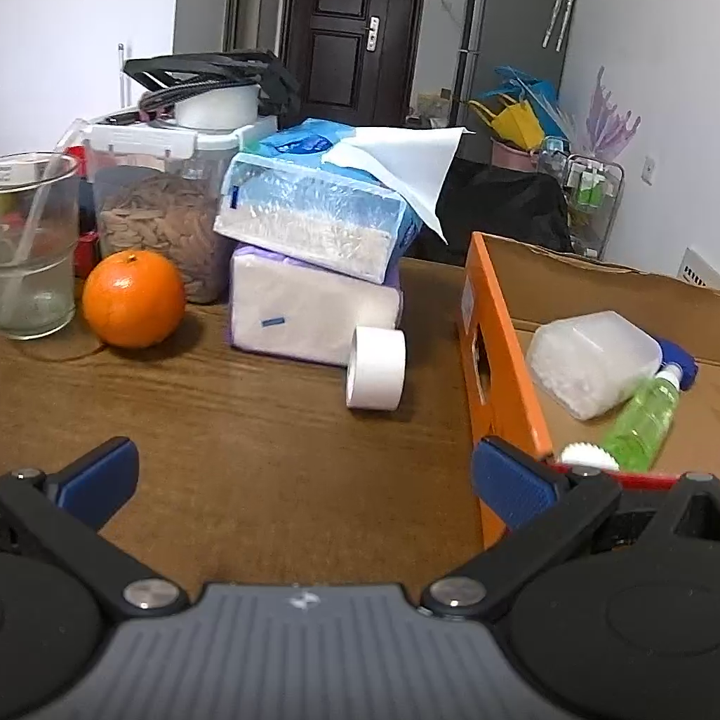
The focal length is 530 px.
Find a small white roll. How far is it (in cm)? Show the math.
Pixel: (377, 362)
Edges: (373, 409), (379, 329)
Size in pixels = sqrt((379 - 373)**2 + (409 - 329)**2) = 80 px
True size ~ 4.4 cm
Distance = focal length * true size / size in pixels = 530 * 4.4 / 80 = 29.1 cm
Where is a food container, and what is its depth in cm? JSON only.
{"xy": [155, 175], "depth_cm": 32.5}
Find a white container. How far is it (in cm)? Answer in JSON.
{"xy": [591, 362], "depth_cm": 28.9}
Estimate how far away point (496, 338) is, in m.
0.251
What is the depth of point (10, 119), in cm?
249.8
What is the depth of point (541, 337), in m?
0.314
